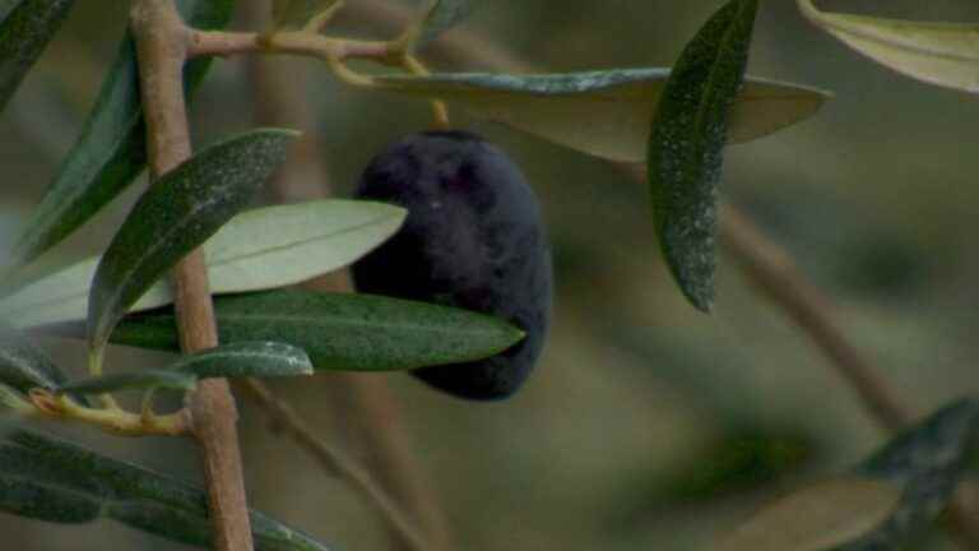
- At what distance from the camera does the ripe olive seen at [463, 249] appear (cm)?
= 28.0
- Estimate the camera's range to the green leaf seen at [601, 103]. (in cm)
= 27.3
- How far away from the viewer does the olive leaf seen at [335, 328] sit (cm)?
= 27.2
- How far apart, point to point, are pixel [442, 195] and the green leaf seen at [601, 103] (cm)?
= 1.7
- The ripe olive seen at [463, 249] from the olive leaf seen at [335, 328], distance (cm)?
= 1.4
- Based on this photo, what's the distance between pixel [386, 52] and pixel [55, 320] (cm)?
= 3.5
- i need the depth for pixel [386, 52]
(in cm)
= 27.5
